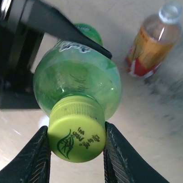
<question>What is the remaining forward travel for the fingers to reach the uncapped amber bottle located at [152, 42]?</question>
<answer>21.4 cm</answer>
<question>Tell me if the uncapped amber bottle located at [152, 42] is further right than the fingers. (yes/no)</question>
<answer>Yes</answer>
